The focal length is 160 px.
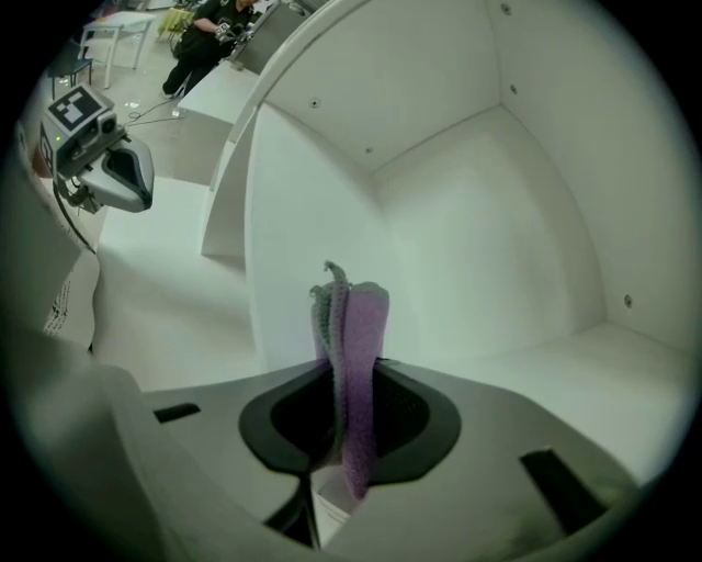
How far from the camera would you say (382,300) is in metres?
0.101

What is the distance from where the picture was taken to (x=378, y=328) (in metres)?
0.096

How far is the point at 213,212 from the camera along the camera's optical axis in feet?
0.995

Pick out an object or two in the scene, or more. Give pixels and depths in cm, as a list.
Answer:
- purple cloth (361, 319): 9.5 cm

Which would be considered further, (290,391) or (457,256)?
(457,256)

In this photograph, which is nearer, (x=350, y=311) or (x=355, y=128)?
(x=350, y=311)

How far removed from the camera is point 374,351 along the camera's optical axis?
9.2 cm

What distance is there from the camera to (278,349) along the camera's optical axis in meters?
0.105

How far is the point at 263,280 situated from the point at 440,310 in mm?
260

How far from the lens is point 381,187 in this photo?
31.1 cm

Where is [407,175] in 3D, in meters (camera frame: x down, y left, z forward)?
(-0.197, -0.108, 0.279)

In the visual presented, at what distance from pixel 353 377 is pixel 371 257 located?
16.1cm

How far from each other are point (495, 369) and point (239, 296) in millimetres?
695

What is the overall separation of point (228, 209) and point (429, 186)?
0.427 m

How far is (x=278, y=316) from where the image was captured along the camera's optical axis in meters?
0.106

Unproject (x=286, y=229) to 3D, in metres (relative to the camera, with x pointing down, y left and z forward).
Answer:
(-0.040, 0.054, 0.131)

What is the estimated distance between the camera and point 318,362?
0.303 feet
